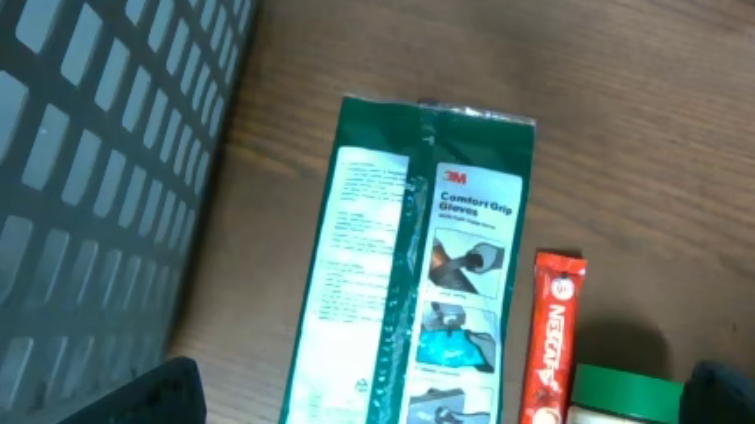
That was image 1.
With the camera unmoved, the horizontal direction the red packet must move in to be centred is left.
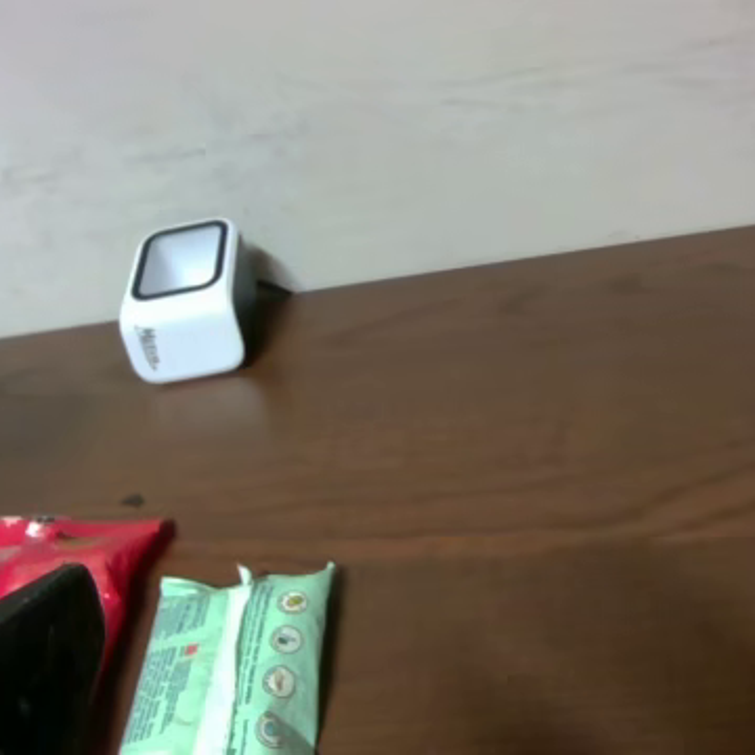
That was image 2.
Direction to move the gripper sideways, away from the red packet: right.
